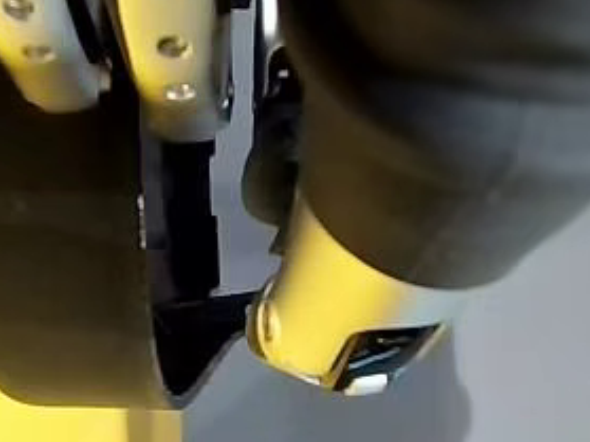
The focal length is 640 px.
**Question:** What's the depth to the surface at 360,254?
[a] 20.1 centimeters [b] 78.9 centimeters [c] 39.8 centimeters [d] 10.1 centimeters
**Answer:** d

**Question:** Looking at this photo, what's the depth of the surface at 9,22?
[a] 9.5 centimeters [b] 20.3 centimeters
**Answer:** a

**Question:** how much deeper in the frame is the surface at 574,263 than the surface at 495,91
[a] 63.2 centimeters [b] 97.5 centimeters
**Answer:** a

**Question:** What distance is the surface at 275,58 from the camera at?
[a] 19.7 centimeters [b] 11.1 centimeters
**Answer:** b

